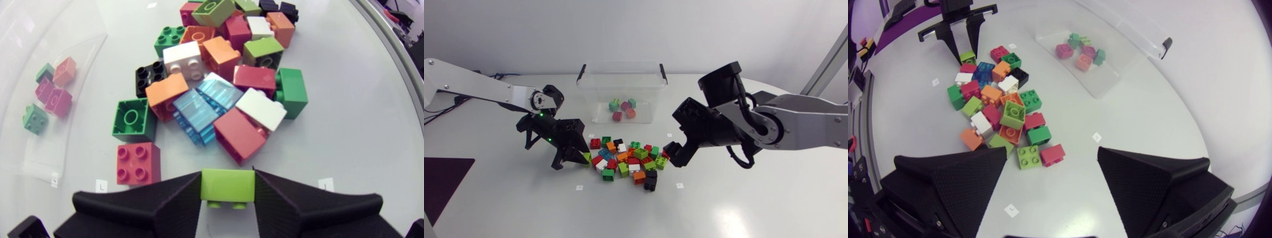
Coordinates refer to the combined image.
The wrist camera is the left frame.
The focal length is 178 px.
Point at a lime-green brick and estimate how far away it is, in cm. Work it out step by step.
Location: (227, 188)
Opposite edges: (227, 202), (228, 168)
Size in the image = sqrt((228 - 227)^2 + (202 - 168)^2) = 34 px
Real size: about 2.0 cm
Distance = focal length * real size / size in the image = 178 * 2.0 / 34 = 10.5 cm
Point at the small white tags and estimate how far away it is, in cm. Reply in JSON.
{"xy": [101, 186], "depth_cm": 12.8}
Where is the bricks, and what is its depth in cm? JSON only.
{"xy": [218, 70], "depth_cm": 14.2}
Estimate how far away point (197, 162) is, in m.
0.14
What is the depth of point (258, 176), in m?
0.09
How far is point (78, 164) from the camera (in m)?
0.13
